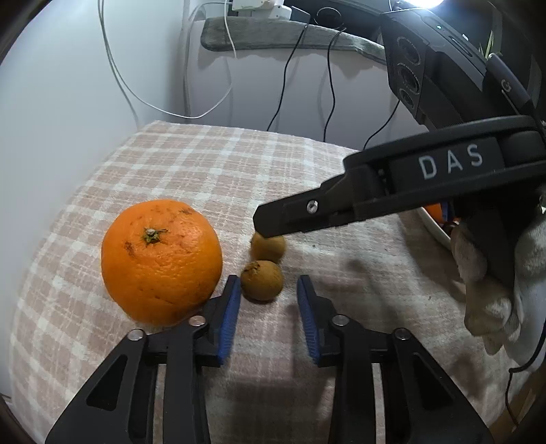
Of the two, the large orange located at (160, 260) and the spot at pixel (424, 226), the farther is the spot at pixel (424, 226).
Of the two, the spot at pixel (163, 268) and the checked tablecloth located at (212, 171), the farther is the checked tablecloth located at (212, 171).
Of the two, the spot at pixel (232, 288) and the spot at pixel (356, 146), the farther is the spot at pixel (356, 146).
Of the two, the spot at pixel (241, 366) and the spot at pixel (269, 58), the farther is the spot at pixel (269, 58).
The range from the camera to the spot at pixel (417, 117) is 0.107 m.
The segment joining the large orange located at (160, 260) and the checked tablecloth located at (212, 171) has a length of 0.143 m.
